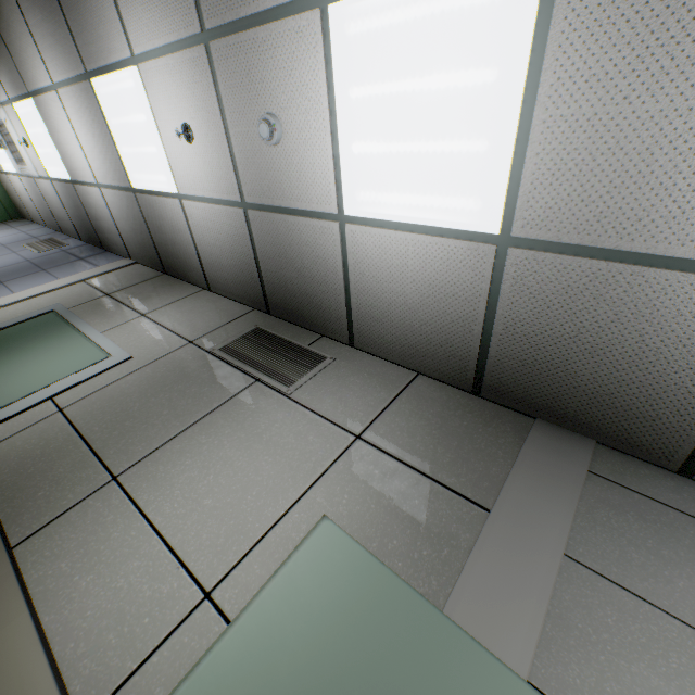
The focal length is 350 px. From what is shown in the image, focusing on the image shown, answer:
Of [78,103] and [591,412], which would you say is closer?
[591,412]

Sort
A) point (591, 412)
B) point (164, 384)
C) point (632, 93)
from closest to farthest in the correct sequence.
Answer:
point (632, 93), point (591, 412), point (164, 384)

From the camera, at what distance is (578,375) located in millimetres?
1729

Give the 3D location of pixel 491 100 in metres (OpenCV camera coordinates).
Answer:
(0.58, -1.00, 1.41)

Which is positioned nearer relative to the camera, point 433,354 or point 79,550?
point 79,550

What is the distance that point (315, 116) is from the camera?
6.42 ft

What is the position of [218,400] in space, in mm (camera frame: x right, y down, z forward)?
(-879, 360, 2373)

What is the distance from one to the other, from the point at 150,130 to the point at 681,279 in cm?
385

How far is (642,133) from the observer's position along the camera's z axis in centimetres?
119

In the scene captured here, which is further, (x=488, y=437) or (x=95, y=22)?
(x=95, y=22)

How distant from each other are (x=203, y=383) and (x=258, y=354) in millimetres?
466

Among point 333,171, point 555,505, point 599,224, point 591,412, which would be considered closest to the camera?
point 599,224

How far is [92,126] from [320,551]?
15.6ft

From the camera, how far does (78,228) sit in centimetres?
582

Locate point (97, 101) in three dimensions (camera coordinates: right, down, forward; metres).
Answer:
(-2.45, -2.41, 3.40)

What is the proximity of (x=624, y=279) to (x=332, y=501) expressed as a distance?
1.61 meters

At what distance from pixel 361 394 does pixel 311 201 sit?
1.32 meters

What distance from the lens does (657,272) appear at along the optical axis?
134cm

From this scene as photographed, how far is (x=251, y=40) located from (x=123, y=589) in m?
2.83

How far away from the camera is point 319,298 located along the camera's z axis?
271 centimetres

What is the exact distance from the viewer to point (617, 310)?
1487 mm

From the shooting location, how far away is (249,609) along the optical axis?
1.14 metres

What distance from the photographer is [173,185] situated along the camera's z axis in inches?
129
